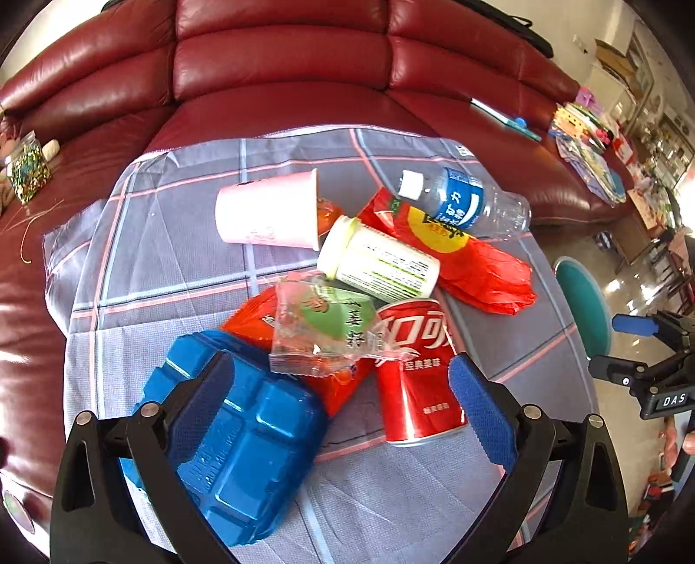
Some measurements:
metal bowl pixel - Not found
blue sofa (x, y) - No blue sofa visible
range delta the spot at pixel (x=294, y=81) minus the spot at pixel (x=423, y=247) - 0.384 metres
camera depth of the red leather sofa near (x=282, y=65) - 0.590 metres
viewer distance to the red cola can - 0.150 metres
